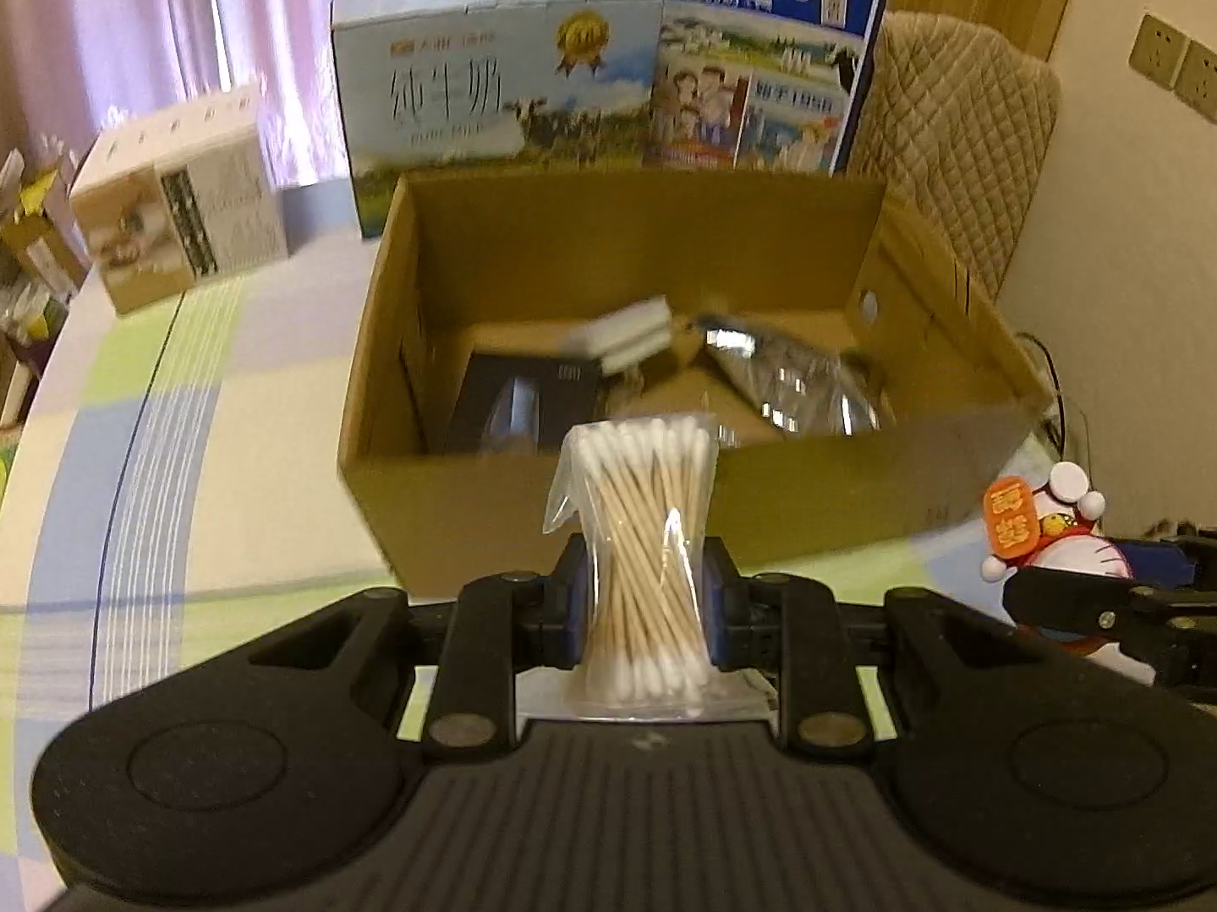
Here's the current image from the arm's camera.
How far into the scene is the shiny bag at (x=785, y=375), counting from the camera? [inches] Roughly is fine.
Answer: Around 15 inches.
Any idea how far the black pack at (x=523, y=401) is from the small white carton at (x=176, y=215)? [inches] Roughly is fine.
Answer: Around 14 inches.
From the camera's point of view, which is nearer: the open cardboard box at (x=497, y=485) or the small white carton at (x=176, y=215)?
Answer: The open cardboard box.
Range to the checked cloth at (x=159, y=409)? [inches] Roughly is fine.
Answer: Around 14 inches.
